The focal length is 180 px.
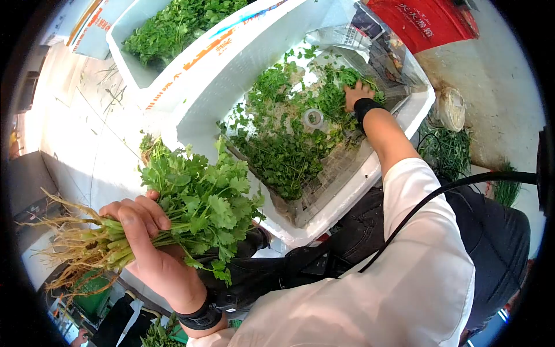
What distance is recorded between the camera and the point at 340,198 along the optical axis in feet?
1.328

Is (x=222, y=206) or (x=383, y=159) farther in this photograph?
(x=383, y=159)

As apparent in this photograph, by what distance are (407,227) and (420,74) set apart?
40.6cm

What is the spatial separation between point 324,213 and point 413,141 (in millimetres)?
671

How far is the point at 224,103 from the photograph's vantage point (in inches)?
19.32

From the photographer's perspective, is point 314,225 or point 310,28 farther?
point 310,28

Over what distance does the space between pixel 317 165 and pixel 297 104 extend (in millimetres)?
228

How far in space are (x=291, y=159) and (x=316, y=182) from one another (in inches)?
4.59

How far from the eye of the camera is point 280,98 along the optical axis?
574 millimetres

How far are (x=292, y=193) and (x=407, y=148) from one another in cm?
41.1

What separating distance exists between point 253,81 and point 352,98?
32.6 cm

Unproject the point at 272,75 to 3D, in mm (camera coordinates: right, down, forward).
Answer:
(-24, -318, 530)

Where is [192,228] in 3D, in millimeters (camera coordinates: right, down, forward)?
(-89, 58, 158)

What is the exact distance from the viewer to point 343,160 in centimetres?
51.7

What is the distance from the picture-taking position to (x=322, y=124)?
0.604 meters

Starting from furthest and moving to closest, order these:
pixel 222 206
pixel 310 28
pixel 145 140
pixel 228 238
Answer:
pixel 145 140
pixel 310 28
pixel 228 238
pixel 222 206

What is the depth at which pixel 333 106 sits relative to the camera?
57.8cm

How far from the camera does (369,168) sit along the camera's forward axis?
15.06 inches

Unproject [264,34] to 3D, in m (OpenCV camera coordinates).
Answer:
(-0.032, -0.285, 0.287)

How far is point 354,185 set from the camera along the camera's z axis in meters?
0.393

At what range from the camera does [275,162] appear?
1.957 feet

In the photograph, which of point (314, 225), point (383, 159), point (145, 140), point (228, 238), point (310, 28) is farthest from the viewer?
point (145, 140)
